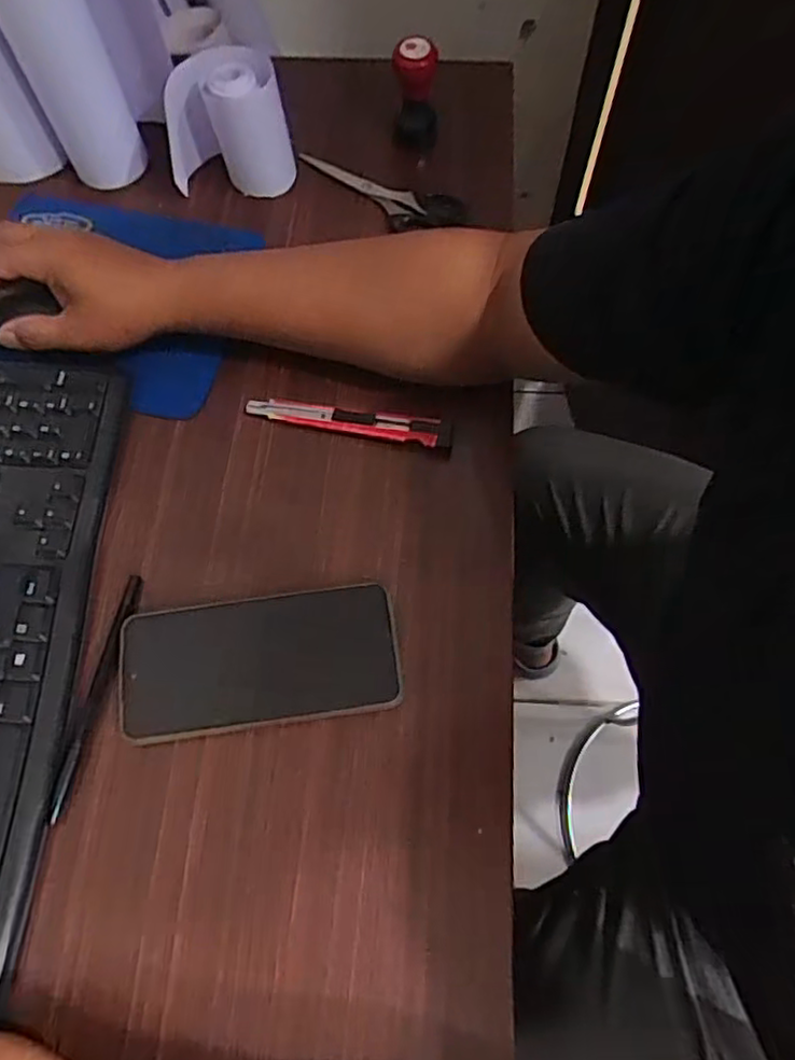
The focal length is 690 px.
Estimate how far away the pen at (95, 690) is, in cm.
41.7
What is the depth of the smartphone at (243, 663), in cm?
41.6
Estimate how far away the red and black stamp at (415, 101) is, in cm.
55.0
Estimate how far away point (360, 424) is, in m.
0.477
